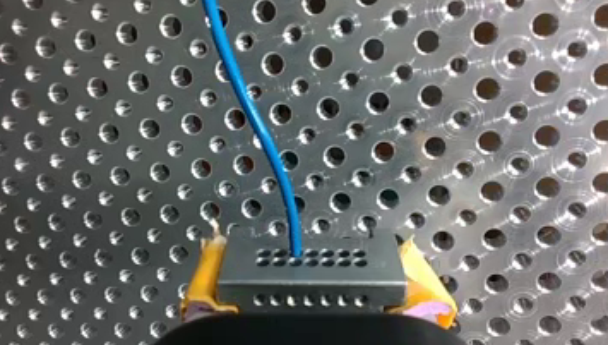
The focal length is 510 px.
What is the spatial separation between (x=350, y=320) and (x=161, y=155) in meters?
0.162

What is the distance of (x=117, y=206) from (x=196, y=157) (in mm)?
49

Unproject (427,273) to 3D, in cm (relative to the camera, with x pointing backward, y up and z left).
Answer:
(-12.8, -2.5, -3.1)

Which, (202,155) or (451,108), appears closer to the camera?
(451,108)

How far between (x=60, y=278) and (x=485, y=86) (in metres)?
0.223

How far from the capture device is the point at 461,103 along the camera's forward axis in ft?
0.647

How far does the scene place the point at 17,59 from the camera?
23.0 cm

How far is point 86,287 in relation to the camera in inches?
10.18

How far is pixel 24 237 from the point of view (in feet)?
0.845

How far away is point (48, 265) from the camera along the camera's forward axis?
0.260 metres

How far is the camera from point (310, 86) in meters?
0.207

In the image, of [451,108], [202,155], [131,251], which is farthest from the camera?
[131,251]

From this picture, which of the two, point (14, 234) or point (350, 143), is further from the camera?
point (14, 234)

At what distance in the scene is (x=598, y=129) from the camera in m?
0.193

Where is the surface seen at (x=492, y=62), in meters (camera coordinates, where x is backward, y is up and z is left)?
(-0.191, 0.040, -0.069)

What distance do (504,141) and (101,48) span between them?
0.169m

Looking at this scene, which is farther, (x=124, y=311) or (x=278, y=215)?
(x=124, y=311)

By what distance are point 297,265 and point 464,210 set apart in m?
0.108

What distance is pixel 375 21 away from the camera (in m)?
0.195

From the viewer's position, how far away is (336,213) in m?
0.220

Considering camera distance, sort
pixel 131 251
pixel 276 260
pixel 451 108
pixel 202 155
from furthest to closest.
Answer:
pixel 131 251
pixel 202 155
pixel 451 108
pixel 276 260

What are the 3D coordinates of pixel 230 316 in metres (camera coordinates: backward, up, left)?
(-0.089, -0.025, 0.013)

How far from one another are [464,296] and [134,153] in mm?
158
